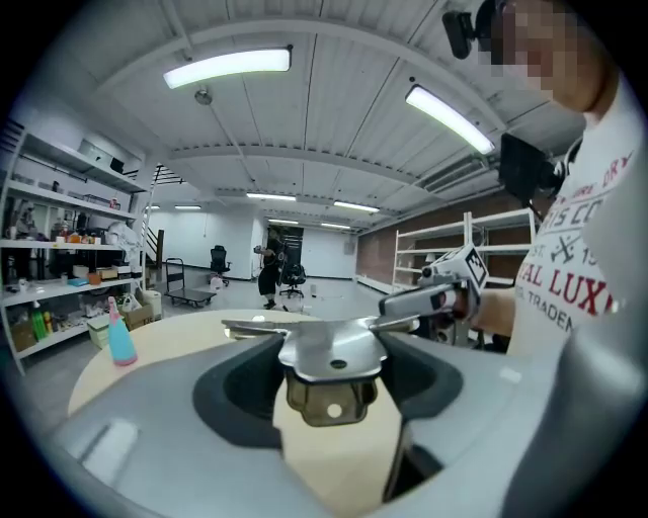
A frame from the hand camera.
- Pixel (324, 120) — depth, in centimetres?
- 158.1 centimetres.
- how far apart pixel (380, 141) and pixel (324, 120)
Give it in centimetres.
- 85.6 centimetres.
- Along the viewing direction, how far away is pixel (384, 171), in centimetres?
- 248.7 centimetres.
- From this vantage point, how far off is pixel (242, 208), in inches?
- 186.4 inches.
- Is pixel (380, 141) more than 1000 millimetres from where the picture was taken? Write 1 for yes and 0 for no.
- 1
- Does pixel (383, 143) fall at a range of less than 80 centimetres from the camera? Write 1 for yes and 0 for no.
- 0
